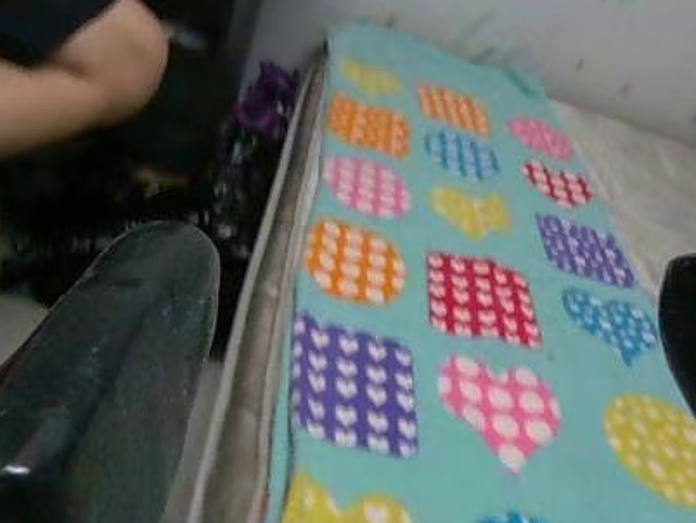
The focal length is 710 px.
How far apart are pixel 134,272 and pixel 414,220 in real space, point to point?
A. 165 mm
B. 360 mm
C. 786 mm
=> C. 786 mm
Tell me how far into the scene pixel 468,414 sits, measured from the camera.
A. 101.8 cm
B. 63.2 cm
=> B. 63.2 cm
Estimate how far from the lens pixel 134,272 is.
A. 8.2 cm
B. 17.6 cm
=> A. 8.2 cm
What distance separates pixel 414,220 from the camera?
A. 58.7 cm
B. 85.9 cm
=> B. 85.9 cm
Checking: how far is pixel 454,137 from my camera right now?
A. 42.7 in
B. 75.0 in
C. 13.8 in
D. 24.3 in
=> A. 42.7 in
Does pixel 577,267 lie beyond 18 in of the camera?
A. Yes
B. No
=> A. Yes
